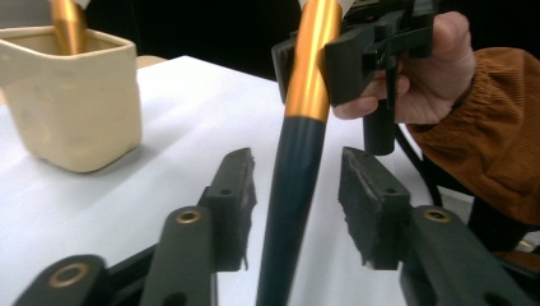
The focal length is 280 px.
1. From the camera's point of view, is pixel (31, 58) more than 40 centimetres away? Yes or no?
No
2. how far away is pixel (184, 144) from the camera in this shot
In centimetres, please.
Seen from the camera, pixel (184, 144) lies at a depth of 32.2 centimetres.
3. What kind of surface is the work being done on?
It is a plain white tabletop.
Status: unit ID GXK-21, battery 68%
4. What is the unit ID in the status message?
GXK-21
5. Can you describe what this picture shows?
A dark and gold stick passes between a gripper's open black jaws, while a hand in a brown corduroy sleeve holds another black device near its gold part, and a cream container with a gold object in it stands on a white table.
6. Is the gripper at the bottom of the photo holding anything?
Its jaws are open around a dark stick with a gold section, and they don't appear to be gripping it.
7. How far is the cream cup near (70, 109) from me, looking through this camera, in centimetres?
The cream cup near (70, 109) sits 21.0 centimetres from the camera.
